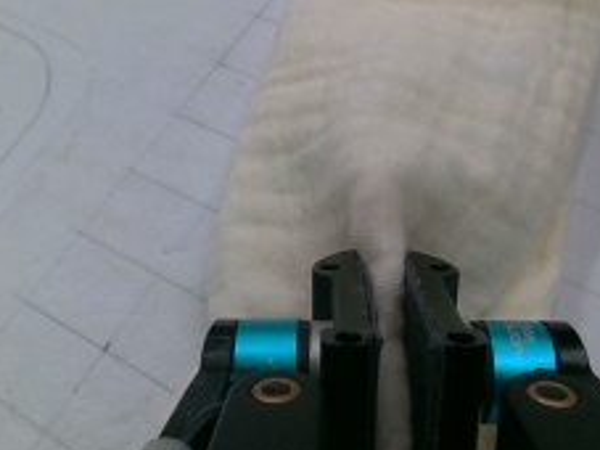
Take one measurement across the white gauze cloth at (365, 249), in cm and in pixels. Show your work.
Actual size ≈ 6.3 cm
Opposite edges: (220, 221), (554, 287)
Size in the image = sqrt((554 - 220)^2 + (287 - 221)^2) = 340 px
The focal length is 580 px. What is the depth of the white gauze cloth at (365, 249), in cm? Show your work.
Distance = focal length * actual size / size in the image = 580 * 6.3 / 340 = 10.7 cm
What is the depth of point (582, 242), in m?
0.12
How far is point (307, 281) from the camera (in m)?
0.10
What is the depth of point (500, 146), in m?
0.10
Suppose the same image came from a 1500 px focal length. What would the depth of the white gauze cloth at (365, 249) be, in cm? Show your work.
Distance = focal length * actual size / size in the image = 1500 * 6.3 / 340 = 27.8 cm
